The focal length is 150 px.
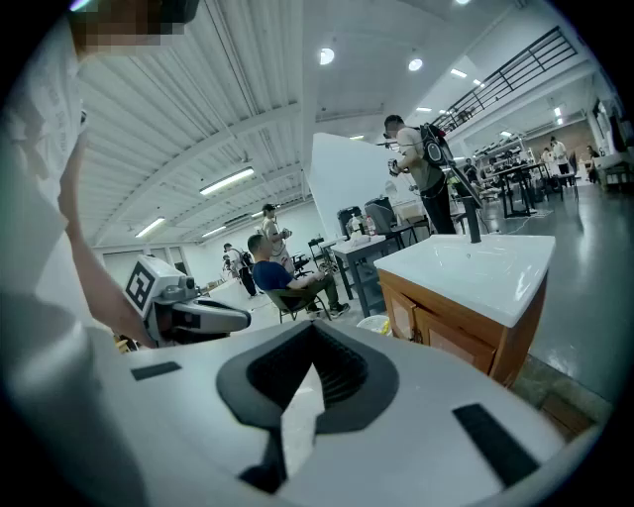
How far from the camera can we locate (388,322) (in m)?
0.94

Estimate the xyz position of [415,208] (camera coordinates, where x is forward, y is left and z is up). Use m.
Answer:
(2.113, -1.598, 0.683)

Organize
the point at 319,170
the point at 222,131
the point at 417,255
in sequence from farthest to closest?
the point at 319,170, the point at 222,131, the point at 417,255

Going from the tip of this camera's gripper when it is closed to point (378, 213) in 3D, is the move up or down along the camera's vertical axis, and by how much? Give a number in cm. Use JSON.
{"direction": "up", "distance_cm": 49.1}

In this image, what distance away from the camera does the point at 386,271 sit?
595mm

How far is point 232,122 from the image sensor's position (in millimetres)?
1534

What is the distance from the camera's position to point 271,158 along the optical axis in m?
2.91

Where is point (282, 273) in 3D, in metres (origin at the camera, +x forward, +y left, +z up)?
(1.297, 0.296, -0.203)

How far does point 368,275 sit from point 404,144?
51.78 inches

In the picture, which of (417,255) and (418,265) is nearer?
(418,265)

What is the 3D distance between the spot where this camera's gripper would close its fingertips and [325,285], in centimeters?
154.4

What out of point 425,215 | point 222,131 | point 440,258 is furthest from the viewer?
point 425,215

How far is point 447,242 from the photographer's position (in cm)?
53.7

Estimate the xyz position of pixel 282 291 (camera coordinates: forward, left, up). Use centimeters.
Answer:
(126.6, 29.2, -35.7)

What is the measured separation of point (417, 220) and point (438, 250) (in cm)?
203.0

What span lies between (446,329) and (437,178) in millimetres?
1431

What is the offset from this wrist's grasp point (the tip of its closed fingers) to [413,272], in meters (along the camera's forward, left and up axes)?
(0.327, -0.321, -0.018)

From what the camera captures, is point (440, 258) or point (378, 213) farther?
point (378, 213)

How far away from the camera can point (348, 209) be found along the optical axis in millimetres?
3385

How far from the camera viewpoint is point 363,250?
1.25 meters

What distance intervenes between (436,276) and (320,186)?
3.48m

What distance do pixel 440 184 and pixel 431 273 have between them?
129.8 centimetres

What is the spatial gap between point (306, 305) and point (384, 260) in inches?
40.15

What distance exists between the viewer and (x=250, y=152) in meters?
2.36

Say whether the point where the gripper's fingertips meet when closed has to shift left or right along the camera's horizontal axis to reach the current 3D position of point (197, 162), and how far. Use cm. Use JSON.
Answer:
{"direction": "left", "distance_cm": 201.3}

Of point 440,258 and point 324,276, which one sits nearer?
point 440,258

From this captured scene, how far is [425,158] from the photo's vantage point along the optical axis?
1.09 metres
